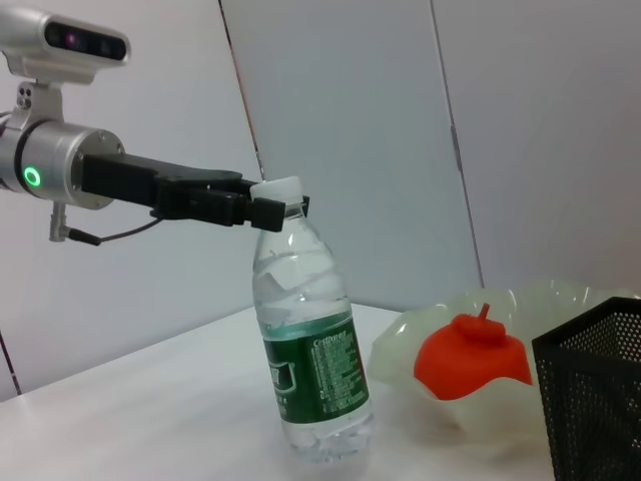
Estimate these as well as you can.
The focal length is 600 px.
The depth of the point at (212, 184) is 15.5 in.
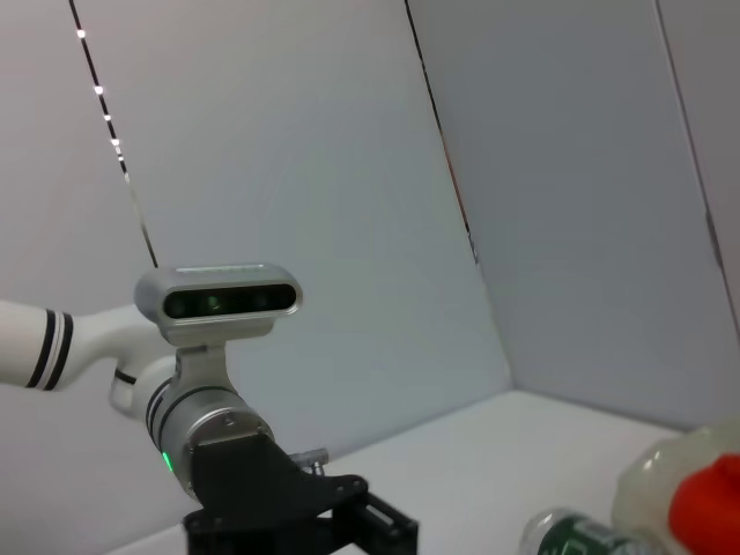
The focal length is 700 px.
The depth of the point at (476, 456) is 30.3 in.
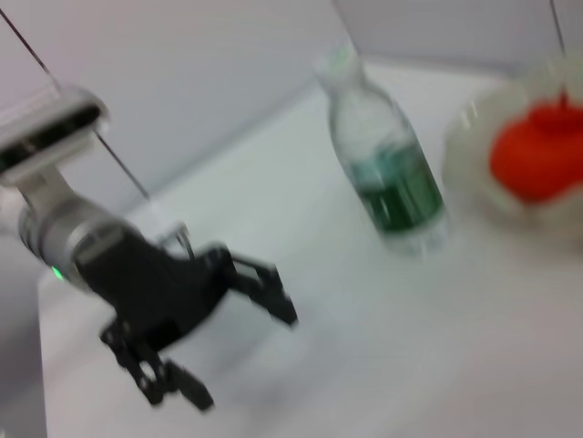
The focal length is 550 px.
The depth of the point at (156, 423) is 17.4 in.
